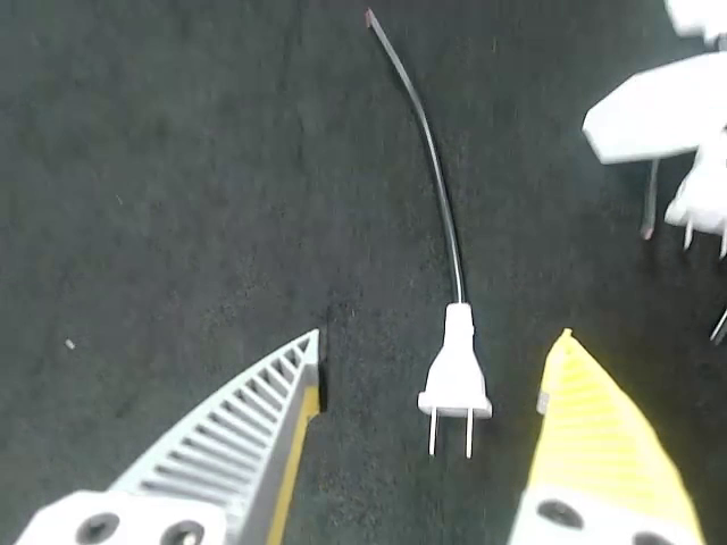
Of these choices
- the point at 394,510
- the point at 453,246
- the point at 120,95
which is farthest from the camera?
the point at 120,95

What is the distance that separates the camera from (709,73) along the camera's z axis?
19.3 centimetres

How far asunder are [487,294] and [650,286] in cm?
6.0

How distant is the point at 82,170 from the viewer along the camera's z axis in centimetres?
23.1

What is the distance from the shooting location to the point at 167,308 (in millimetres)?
209

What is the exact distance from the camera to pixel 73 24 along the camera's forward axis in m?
0.256

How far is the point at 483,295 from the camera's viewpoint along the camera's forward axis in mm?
201

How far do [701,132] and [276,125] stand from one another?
0.167 meters

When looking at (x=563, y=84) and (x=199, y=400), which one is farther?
(x=563, y=84)

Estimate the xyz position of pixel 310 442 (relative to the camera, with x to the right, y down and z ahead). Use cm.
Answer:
(-1.5, 6.4, 19.0)

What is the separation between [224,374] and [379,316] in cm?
6.4

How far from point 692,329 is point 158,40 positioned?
261mm

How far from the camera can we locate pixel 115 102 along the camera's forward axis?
24.1 centimetres

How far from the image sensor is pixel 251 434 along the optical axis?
0.309 feet

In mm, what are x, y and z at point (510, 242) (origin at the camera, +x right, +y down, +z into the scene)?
(64, -10, 206)

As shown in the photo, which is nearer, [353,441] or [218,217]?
[353,441]

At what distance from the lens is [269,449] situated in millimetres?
92

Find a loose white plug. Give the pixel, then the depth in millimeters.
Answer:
(457, 380), 181 millimeters
